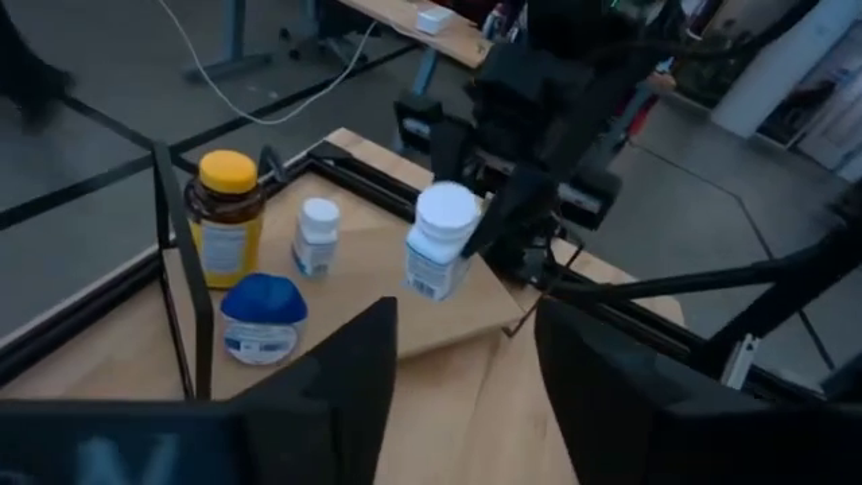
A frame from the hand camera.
In the pointing direction, the distance still to close between the jaws and the blue-capped bottle near x=263, y=317 is 218mm.
In the pointing direction, the distance still to close between the jaws and the small white bottle near x=319, y=236 is 346mm.
In the pointing direction, the distance still to close between the jaws and the yellow cap near x=228, y=171 is 293mm.
